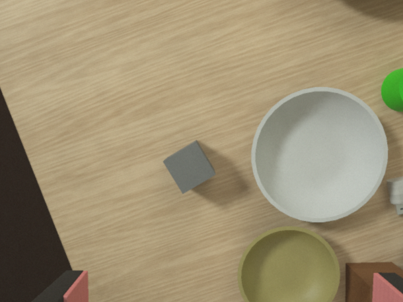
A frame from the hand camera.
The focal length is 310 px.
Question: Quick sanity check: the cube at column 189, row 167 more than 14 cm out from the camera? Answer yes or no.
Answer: yes

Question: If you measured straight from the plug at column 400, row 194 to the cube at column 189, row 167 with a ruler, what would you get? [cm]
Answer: My estimate is 17 cm.

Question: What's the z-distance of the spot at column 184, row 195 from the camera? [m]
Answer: 0.26 m from the camera.

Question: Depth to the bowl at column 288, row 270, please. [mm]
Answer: It's about 259 mm away.

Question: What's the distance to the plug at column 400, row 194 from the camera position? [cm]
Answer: The camera is 25 cm from the plug at column 400, row 194.

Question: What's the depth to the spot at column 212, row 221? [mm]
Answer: It's 260 mm away.

